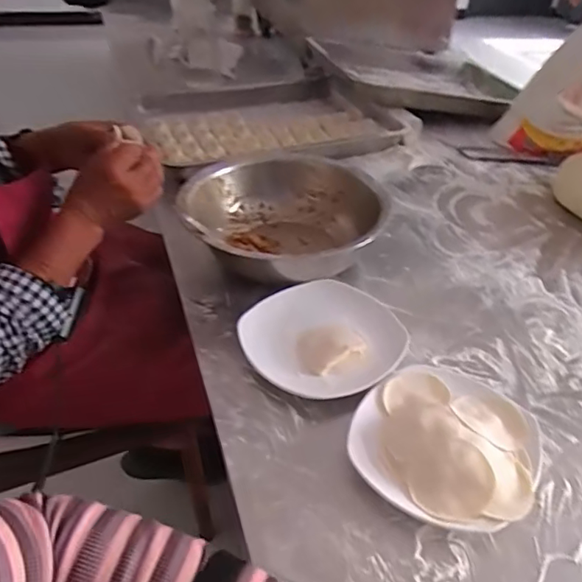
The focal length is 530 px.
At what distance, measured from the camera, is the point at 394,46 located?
1380 mm

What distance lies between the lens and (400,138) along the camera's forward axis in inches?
41.10

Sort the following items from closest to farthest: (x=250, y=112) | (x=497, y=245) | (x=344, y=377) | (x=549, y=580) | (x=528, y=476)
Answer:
(x=549, y=580), (x=528, y=476), (x=344, y=377), (x=497, y=245), (x=250, y=112)

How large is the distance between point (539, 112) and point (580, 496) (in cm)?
80.5

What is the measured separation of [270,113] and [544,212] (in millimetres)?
596

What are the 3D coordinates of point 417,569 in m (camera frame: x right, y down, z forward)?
(0.106, 0.234, 0.422)

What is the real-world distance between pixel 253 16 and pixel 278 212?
41.95 inches

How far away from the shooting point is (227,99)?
115.1cm

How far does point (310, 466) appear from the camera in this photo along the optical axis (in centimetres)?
50.2

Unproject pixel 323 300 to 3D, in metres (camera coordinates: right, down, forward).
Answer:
(0.042, 0.013, 0.681)

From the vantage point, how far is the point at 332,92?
1191mm

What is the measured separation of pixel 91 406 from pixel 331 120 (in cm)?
72.5

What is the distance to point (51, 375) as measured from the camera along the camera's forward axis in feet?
2.209

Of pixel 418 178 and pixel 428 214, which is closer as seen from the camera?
pixel 428 214

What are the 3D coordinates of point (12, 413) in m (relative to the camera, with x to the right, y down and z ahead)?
(-0.336, 0.152, 0.676)

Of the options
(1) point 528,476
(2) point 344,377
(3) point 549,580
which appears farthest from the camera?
(2) point 344,377

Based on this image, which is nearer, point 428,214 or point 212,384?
point 212,384

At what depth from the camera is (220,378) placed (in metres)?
0.593

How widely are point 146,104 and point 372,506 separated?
3.036 ft

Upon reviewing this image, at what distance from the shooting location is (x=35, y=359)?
2.171 ft

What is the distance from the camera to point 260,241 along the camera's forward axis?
783 mm

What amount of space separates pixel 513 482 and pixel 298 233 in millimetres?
498

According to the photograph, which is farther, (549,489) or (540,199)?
(540,199)
